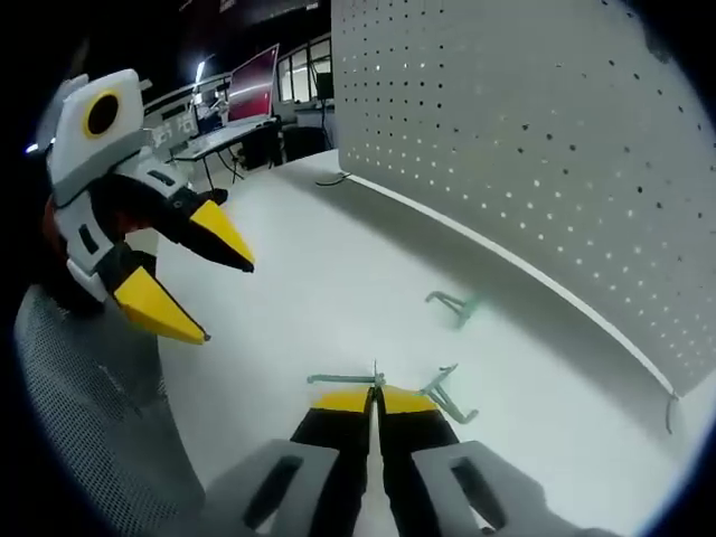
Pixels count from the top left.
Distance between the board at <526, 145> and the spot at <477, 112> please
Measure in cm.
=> 6.2 centimeters
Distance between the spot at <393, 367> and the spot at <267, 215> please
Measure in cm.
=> 29.5 centimeters
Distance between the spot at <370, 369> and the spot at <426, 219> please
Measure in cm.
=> 21.8 centimeters
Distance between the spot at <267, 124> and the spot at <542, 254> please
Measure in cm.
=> 67.7 centimeters
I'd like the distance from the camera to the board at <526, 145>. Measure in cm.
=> 16.6 centimeters
